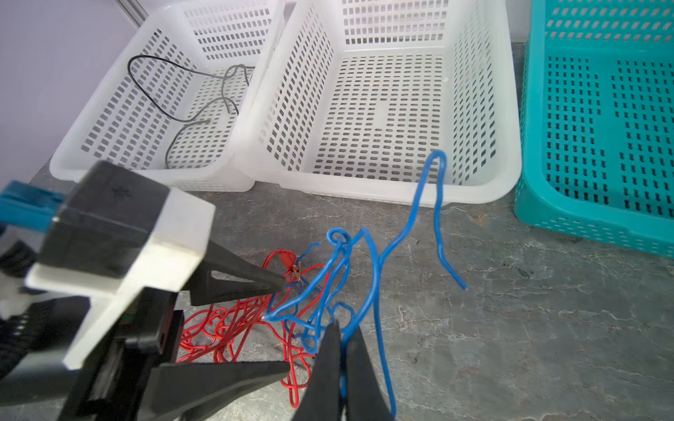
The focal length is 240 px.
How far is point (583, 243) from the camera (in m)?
0.249
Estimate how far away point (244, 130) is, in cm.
25.7
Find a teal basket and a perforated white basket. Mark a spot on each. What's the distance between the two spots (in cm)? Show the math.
Teal basket: pixel (595, 187), depth ≈ 27.0 cm
Perforated white basket: pixel (389, 81), depth ≈ 38.5 cm
Offset in the image plane ≈ 27.1 cm
Depth offset = 38.5 − 27.0 = 11.5 cm
Straight-line distance = √(offset in the image plane² + depth offset²) = √(27.1² + 11.5²) = 29.4 cm
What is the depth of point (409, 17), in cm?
37.3
